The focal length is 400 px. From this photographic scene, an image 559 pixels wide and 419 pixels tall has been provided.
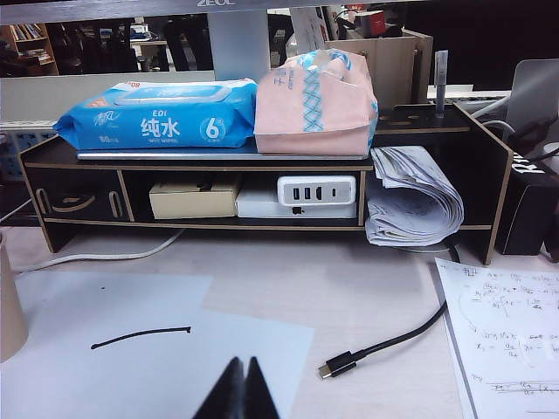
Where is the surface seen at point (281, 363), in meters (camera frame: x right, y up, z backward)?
(-0.002, -0.118, -0.303)

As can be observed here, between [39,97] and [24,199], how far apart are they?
0.546ft

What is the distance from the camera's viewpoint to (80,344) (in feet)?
1.087

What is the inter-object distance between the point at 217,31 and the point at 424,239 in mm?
341

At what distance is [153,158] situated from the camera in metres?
0.394

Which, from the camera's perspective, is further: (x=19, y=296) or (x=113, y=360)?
(x=19, y=296)

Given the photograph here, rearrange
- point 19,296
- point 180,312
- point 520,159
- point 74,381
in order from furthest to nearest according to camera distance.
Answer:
point 520,159 > point 19,296 > point 180,312 > point 74,381

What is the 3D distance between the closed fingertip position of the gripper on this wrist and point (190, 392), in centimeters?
21.8

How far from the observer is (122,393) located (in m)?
0.285

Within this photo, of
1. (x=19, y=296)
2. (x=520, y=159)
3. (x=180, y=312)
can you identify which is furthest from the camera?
(x=520, y=159)

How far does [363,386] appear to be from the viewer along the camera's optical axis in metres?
0.282

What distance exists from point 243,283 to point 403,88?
34.5 centimetres

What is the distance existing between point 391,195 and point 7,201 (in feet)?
1.814

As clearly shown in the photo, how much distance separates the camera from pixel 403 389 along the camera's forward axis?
0.278 meters

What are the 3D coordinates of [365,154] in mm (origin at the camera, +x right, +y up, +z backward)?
(75, 50, -367)

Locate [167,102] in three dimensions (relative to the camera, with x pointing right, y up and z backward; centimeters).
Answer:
(-11.7, 10.5, -39.6)

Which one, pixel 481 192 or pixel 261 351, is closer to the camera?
pixel 261 351

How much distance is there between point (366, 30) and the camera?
1.788ft

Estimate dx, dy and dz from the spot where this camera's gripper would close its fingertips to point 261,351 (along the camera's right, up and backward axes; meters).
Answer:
(-0.009, -0.076, -0.219)

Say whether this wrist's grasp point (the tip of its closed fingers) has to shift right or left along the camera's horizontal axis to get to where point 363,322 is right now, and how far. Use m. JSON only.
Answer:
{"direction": "right", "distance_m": 0.076}

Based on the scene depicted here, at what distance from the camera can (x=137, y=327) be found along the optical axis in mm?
346

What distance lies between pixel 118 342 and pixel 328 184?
0.233m

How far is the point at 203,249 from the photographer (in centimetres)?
45.6

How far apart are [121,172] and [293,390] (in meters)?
0.267

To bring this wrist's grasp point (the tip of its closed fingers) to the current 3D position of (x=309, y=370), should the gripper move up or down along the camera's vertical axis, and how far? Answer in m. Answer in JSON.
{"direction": "down", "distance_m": 0.083}

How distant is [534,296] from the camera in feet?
1.174

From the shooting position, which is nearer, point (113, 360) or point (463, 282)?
point (113, 360)
